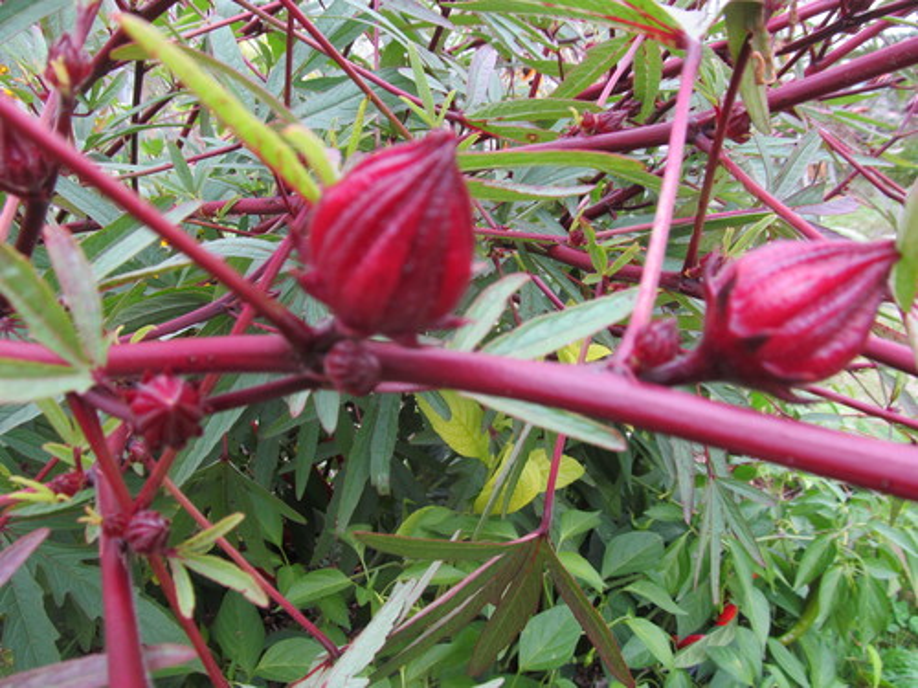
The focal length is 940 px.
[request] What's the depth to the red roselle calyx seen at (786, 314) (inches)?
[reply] 6.8 in
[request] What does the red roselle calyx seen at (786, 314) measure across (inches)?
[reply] 1.0 in
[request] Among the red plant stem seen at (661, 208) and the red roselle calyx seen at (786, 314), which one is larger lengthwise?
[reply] the red plant stem
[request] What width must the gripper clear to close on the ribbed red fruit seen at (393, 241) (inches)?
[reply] 1.2 in
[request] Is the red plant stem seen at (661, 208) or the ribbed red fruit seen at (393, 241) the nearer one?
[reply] the ribbed red fruit
